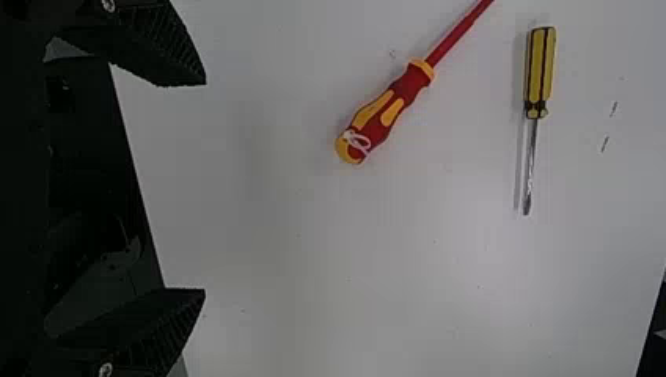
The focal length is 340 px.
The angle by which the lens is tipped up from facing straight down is 22°.
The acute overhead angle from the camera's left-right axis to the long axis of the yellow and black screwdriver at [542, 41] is 79°.
